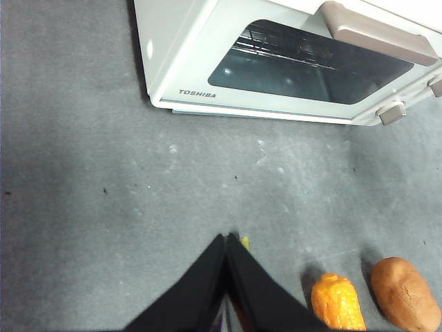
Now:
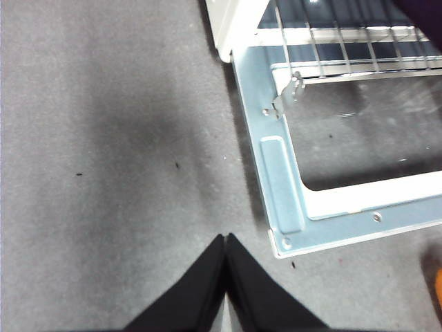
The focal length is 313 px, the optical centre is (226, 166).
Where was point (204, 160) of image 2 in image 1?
[130, 187]
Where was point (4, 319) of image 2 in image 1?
out of view
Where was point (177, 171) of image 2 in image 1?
[104, 195]
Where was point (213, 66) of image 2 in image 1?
[143, 109]
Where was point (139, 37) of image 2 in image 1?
[78, 77]
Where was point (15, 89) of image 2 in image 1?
out of view
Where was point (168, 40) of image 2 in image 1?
[105, 83]
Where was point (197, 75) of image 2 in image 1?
[129, 115]
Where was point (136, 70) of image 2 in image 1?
[73, 104]
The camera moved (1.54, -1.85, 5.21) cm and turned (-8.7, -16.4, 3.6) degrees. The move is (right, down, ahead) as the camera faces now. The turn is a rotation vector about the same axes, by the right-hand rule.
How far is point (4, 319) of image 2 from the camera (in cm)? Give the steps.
In image 1: out of view, so can't triangulate
Depth ≈ 20.7 cm
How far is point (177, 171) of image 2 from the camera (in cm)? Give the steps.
In image 1: (104, 195)
Lens distortion: small
Corrected for the turn = (104, 195) rotated by (8.7, 16.4, -3.6) degrees = (200, 151)
Shift in x = 200 - 177 = 23 px
Pixels from centre = 200 - 226 = -26 px
Depth = (focal length × move right - pixels from centre × move ahead) / shift = (313 × 1.54 - (-26) × 5.21) / 23 = (482.02 - (-135.46)) / 23 = 617.48 / 23 = 26.8 cm
